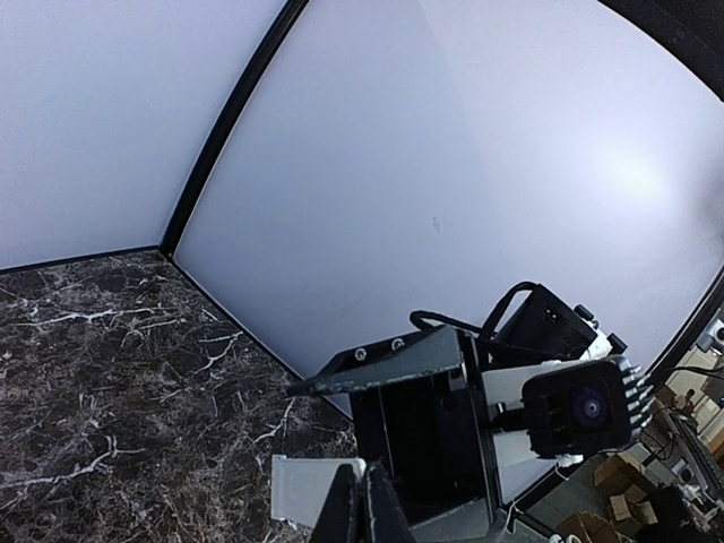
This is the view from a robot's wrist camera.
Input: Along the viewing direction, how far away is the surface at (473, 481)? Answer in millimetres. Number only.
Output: 154
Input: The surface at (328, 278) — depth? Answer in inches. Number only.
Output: 30.5
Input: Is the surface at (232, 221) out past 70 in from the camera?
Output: nope
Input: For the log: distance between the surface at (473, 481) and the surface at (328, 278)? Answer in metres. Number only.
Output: 0.635
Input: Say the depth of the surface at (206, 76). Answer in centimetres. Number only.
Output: 67.6
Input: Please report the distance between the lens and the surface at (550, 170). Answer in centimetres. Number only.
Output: 59.8
